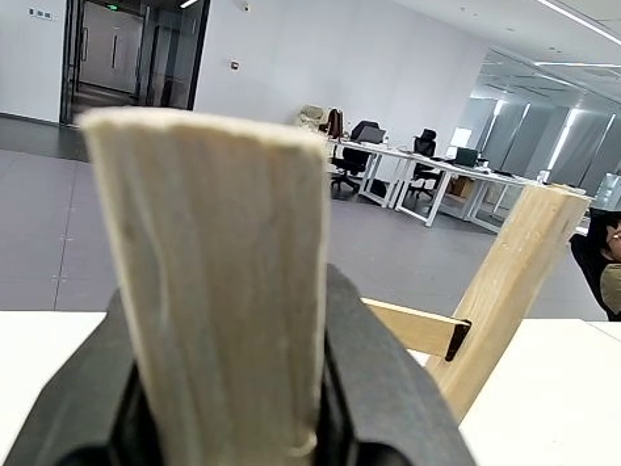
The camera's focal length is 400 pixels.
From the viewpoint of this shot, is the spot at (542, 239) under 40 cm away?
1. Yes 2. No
1
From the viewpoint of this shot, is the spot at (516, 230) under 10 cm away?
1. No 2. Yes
1
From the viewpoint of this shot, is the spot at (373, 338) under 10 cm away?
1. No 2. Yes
2
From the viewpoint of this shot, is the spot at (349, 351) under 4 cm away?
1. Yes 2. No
2
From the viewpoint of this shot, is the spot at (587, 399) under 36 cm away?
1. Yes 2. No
2
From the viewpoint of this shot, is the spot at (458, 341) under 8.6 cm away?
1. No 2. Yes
1
